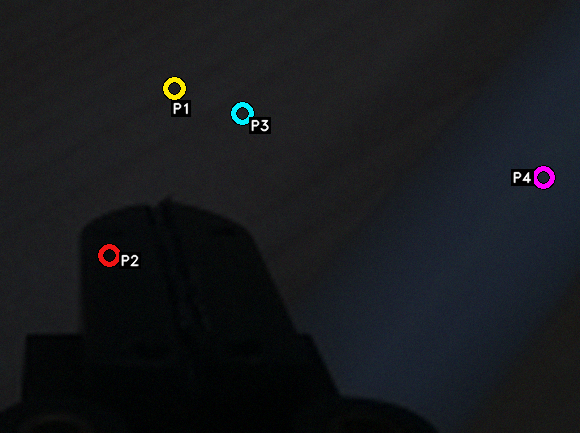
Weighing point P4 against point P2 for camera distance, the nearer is point P2.
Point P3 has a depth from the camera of 14 centimetres.
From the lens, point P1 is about 14 centimetres away.
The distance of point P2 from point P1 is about 5 centimetres.
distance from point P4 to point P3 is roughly 4 centimetres
